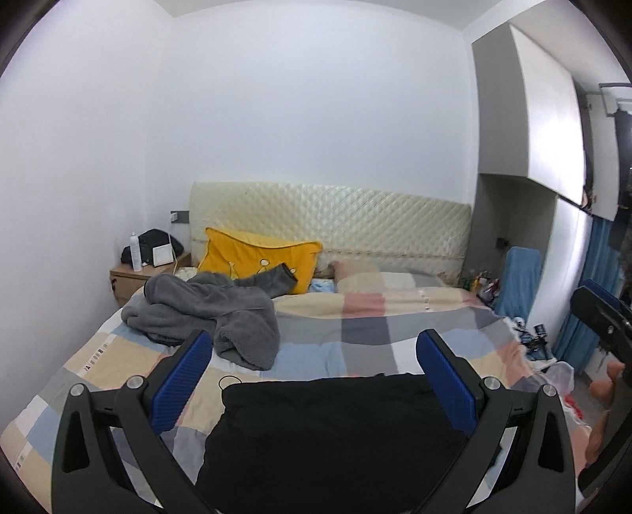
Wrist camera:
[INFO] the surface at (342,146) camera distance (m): 1.27
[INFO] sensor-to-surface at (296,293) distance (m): 1.11
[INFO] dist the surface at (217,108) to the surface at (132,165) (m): 0.67
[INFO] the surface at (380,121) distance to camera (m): 1.23
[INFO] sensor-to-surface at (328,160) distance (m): 1.30
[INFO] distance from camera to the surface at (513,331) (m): 0.77
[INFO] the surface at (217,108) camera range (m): 1.20
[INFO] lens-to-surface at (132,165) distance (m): 1.17
